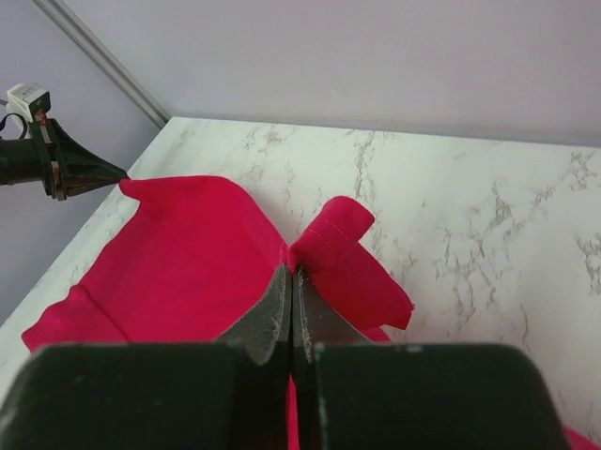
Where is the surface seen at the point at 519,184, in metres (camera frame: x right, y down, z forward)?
(0.204, -0.039, 0.336)

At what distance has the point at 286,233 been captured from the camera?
1.419 ft

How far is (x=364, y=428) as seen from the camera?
0.097 feet

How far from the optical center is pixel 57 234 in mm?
696

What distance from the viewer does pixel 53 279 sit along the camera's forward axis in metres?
0.620

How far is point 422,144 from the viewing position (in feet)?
1.360

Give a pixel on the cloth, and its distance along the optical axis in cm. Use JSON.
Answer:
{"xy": [188, 253], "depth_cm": 49.1}

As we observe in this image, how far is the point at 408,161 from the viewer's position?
1.348ft

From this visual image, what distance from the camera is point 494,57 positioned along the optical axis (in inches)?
12.23

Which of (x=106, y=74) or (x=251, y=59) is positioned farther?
(x=106, y=74)

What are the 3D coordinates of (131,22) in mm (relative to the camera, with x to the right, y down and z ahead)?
(-255, -311, 555)

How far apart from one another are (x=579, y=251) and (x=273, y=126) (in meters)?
0.424

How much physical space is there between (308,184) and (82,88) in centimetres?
50.7

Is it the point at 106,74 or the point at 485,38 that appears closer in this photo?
the point at 485,38

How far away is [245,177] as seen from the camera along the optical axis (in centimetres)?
53.1

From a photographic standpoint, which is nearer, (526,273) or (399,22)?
(526,273)

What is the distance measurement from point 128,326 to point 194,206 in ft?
0.591

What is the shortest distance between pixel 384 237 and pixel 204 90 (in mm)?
425
